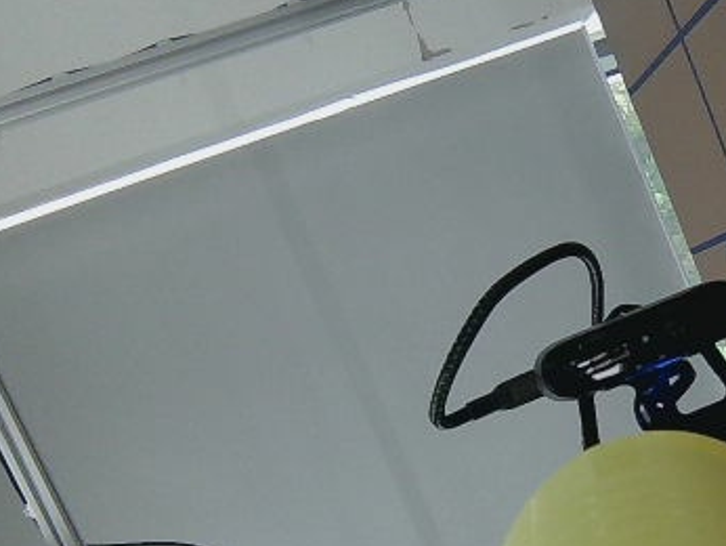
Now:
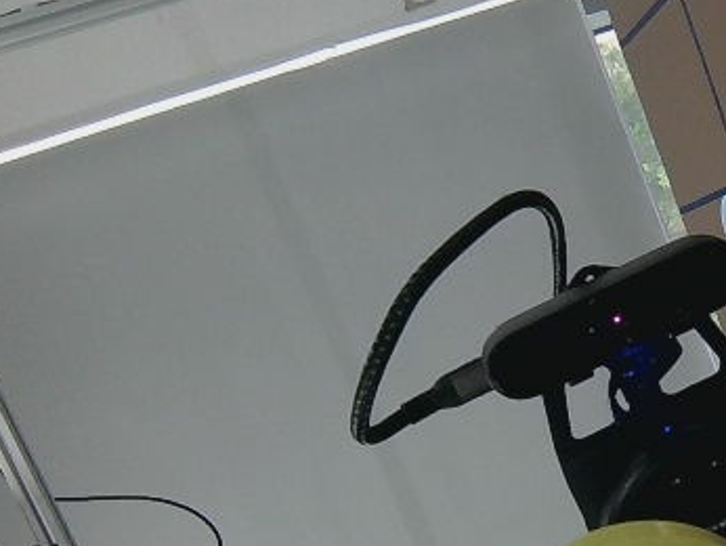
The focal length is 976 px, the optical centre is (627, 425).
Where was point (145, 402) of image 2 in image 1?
[174, 448]
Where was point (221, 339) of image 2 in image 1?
[247, 384]
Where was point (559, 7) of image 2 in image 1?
[572, 51]
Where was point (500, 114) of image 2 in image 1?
[515, 159]
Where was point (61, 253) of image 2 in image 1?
[93, 305]
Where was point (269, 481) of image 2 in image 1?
[295, 523]
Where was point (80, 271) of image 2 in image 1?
[111, 323]
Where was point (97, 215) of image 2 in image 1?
[127, 267]
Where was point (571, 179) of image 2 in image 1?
[586, 220]
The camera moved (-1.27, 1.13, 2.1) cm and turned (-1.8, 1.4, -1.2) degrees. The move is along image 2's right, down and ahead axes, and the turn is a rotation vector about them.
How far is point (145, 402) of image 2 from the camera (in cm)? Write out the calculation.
Match in image 1: (174, 448)
Lens distortion: small
Corrected for the turn = (174, 448) rotated by (1.8, -1.4, 1.2) degrees = (145, 408)
Shift in y = 408 - 402 = 6 px, too small to triangulate
Depth by eye ≈ 189.2 cm
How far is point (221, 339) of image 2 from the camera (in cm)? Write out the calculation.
Match in image 1: (247, 384)
Lens distortion: small
Corrected for the turn = (247, 384) rotated by (1.8, -1.4, 1.2) degrees = (220, 344)
Shift in y = 344 - 339 = 5 px, too small to triangulate
Depth by eye ≈ 191.5 cm
